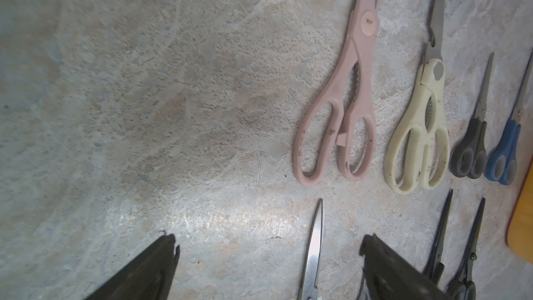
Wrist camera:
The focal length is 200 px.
Query: Along the gripper's pointing direction, would the blue-handled scissors at (502, 163) lie beyond a 9 cm advance? Yes or no?
Result: yes
Query: Is the blue-handled scissors at (502, 163) located on the left relative to the gripper in this image? Yes or no?
Result: no
